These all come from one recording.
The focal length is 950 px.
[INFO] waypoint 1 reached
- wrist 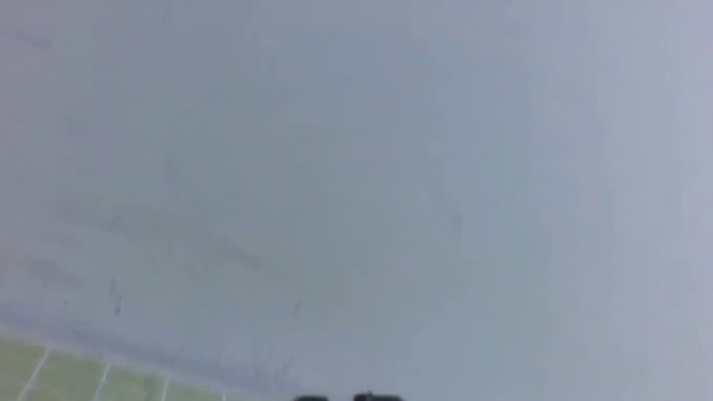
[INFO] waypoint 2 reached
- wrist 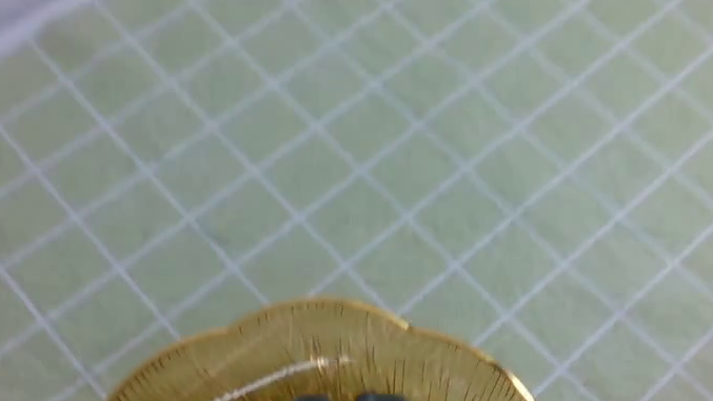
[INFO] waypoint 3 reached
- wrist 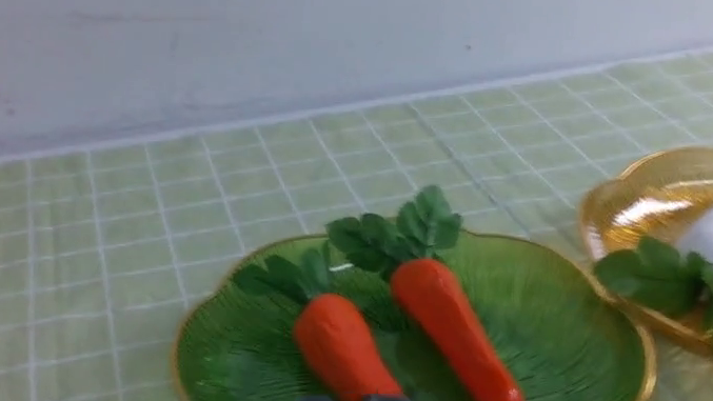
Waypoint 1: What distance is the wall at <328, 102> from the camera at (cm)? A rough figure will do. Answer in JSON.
{"value_cm": 74}
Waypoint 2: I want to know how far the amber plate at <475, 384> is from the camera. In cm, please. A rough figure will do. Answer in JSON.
{"value_cm": 47}
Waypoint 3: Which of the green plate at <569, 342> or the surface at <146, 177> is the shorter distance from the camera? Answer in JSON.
{"value": "green plate at <569, 342>"}
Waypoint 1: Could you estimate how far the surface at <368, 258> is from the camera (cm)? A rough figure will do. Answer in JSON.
{"value_cm": 78}
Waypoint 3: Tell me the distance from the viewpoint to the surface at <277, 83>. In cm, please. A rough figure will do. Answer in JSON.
{"value_cm": 84}
